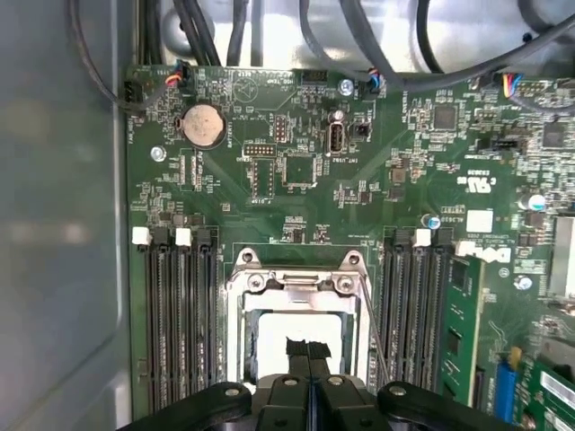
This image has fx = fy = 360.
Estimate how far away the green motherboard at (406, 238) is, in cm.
18.7
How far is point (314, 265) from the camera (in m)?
0.191
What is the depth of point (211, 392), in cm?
10.6
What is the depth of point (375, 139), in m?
0.185
